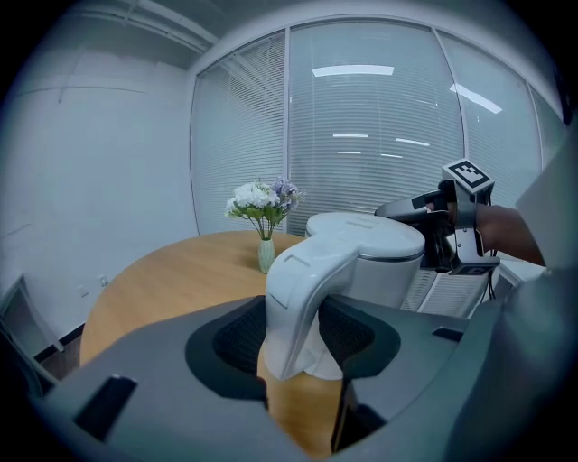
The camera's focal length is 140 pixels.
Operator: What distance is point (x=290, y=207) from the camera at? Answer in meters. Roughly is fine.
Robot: 0.40 meters
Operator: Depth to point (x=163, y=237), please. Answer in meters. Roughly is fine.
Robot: 1.05 meters
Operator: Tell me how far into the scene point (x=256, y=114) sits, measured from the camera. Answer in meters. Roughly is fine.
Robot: 0.75 meters
